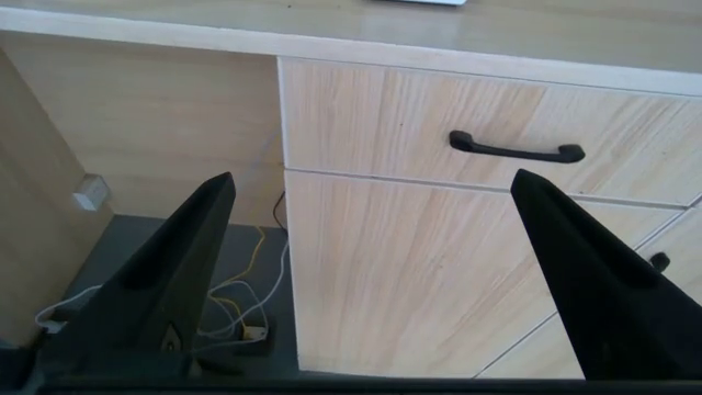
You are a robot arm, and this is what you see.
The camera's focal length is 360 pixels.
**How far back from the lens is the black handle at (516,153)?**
Roughly 0.357 metres.

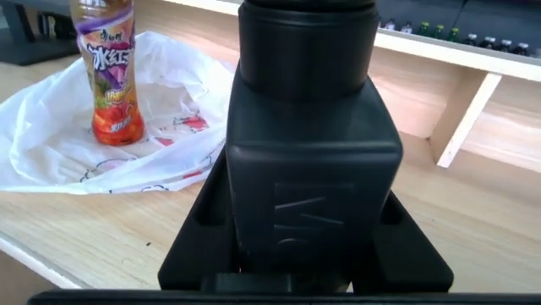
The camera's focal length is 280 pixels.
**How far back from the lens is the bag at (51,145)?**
Roughly 0.331 metres.

